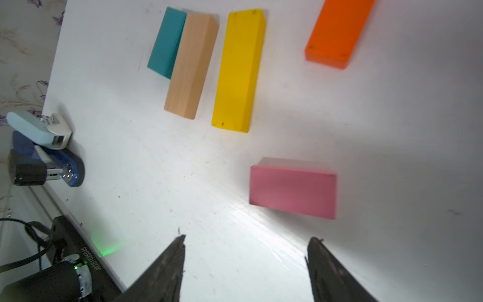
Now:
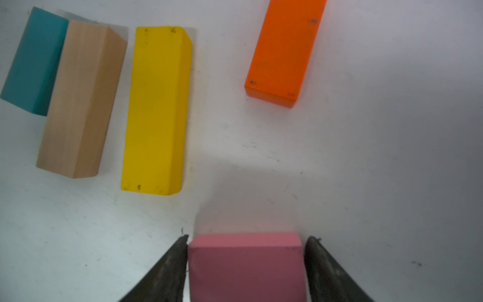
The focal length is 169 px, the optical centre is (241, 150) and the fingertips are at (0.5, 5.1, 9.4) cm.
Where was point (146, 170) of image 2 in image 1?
[227, 114]
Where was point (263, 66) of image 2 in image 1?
[321, 34]
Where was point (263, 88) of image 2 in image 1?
[320, 52]
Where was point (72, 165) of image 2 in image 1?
[183, 108]
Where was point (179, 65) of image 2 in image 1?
[255, 38]
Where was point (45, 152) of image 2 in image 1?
[168, 100]
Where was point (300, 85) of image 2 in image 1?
[353, 48]
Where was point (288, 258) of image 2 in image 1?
[324, 182]
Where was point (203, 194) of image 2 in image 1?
[263, 136]
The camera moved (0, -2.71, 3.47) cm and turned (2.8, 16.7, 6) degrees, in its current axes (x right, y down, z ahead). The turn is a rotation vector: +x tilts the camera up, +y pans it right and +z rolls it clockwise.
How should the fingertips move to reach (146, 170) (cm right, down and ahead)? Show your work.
In image 1: (227, 114)
Lens distortion: small, but non-square pixels can throw off triangulation
Depth by eye ~ 9.3 cm
Right of the camera = (x - centre x) * depth / focal length = (146 - 241) * 9.3 / 169 = -5.2 cm
Down from the camera = (y - centre y) * depth / focal length = (170 - 150) * 9.3 / 169 = 1.1 cm
From the fingertips = (right, down, depth) - fingertips = (-5.2, 1.1, 9.3) - (0.5, 5.1, 9.4) = (-5.7, -4.0, -0.1) cm
Between the fingers? no
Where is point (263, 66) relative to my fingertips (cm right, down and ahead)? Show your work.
In image 1: (321, 34)
Lens distortion: small, but non-square pixels can throw off triangulation
Depth by eye ~ 8.5 cm
Right of the camera ~ 1.1 cm
Down from the camera ~ -3.9 cm
From the fingertips = (right, down, depth) - fingertips = (1.1, -3.9, 8.5) - (0.5, 5.1, 9.4) = (0.6, -9.0, -0.9) cm
Between the fingers? no
